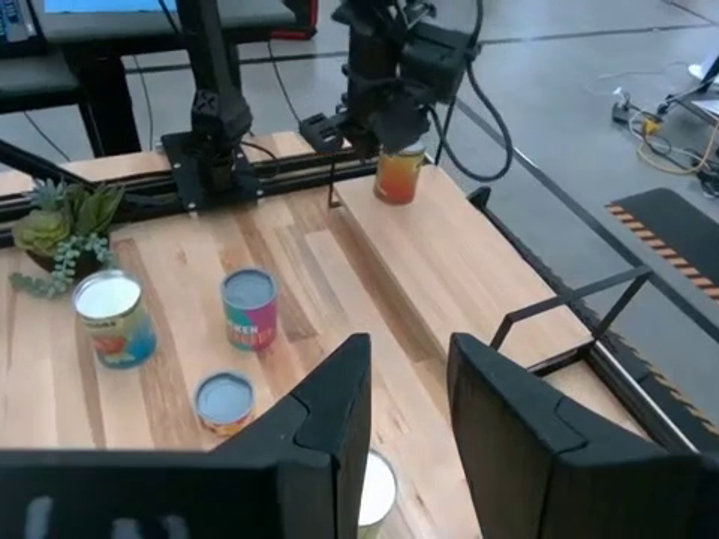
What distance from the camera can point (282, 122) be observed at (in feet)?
8.60

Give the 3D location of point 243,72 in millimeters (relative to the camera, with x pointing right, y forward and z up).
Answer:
(-709, 2969, 1206)

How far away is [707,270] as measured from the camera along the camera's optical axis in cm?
216.0

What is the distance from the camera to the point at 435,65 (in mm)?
505

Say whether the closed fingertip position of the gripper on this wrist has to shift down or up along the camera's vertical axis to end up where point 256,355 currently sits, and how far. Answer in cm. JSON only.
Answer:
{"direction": "down", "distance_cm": 8.9}

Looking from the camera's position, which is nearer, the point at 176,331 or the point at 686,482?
the point at 686,482

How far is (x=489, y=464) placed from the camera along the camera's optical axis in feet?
0.26

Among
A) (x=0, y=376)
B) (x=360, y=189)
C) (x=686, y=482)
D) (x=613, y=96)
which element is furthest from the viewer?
(x=613, y=96)

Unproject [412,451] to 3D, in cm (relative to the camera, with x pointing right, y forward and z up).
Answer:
(6.0, 54.4, -20.5)

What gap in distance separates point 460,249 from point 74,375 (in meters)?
0.53

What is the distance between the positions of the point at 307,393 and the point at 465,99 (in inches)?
128.31

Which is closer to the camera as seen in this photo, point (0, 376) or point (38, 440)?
point (38, 440)

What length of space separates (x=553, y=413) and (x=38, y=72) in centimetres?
111.1

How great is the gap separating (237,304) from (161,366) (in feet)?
0.43

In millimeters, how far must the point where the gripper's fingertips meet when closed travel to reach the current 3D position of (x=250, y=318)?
478

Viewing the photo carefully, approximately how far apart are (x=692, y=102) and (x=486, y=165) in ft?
5.66

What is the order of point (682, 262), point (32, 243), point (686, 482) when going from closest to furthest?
point (686, 482) < point (32, 243) < point (682, 262)

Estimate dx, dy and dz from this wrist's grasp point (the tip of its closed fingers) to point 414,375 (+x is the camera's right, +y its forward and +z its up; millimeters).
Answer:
(57, 505, -115)

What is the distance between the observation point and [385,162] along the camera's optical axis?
2.397 ft

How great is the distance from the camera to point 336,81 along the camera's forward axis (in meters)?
2.99

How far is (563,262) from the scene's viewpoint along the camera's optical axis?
6.887ft

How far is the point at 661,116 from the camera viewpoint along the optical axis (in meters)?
3.08

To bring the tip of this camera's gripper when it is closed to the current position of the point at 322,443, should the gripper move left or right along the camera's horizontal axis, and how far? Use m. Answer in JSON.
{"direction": "left", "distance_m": 0.017}

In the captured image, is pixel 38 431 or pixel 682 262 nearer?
pixel 38 431

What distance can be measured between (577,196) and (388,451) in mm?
2278

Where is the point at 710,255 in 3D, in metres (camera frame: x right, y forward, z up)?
(1.663, 2.239, 0.068)

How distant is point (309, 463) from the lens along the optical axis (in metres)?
0.05
